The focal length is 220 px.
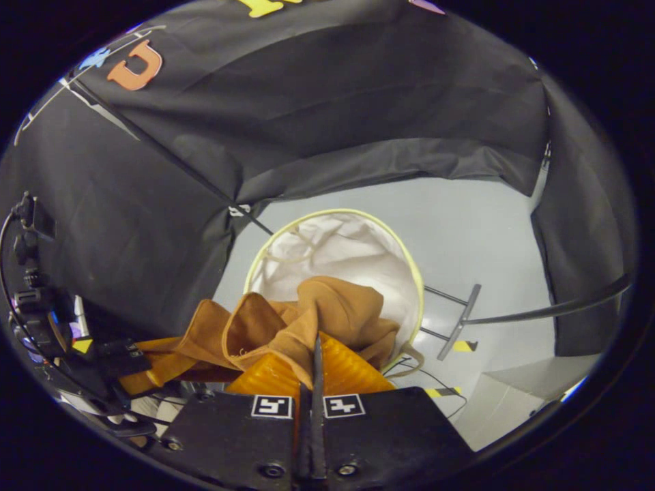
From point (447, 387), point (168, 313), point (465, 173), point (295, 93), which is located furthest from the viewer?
point (168, 313)

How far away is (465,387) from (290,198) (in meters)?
1.16

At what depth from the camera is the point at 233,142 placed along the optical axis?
809mm

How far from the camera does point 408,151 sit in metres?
0.79

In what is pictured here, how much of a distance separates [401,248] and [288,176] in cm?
83.4

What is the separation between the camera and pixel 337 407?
6.3 centimetres

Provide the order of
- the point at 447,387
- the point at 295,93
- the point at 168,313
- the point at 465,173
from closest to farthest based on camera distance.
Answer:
the point at 447,387 < the point at 295,93 < the point at 465,173 < the point at 168,313

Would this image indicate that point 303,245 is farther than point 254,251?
No

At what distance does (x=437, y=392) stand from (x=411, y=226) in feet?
2.10

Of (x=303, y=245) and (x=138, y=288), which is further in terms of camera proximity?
(x=138, y=288)

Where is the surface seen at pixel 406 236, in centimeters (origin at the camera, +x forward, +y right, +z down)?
(76.2, 28.5, -3.8)

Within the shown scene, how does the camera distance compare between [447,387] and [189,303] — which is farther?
[189,303]

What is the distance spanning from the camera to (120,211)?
2.139ft

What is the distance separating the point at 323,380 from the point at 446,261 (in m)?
0.69

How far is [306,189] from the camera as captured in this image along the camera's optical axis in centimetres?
103.6

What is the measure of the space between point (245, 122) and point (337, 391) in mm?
936

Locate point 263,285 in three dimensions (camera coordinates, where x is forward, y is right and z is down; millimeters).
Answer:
(456, -138, 98)

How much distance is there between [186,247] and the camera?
1.01 metres

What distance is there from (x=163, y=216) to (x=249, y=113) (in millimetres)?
662

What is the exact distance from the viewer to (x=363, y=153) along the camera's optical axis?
0.86 meters

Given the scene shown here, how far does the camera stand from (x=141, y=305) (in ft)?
2.76

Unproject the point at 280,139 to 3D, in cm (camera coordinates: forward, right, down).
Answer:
(80.8, -18.4, -50.2)

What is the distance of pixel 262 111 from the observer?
2.143 ft
